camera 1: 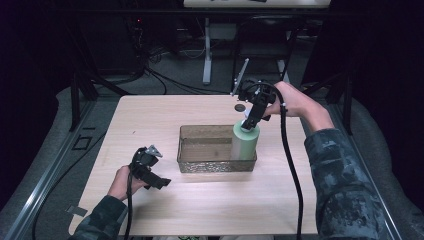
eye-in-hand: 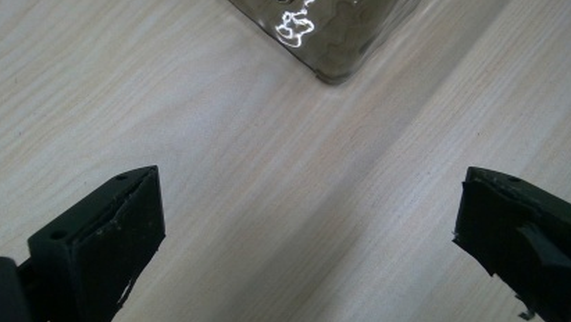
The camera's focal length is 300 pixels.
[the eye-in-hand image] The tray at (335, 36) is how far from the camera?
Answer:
about 11.8 cm
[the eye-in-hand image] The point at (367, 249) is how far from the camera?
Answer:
about 13.8 cm
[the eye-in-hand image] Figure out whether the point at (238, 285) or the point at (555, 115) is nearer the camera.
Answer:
the point at (238, 285)
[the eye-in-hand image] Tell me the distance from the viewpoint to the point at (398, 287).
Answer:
about 13.5 cm
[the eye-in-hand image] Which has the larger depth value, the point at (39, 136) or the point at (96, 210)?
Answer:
the point at (39, 136)
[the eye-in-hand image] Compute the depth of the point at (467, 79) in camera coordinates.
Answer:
about 15.8 cm
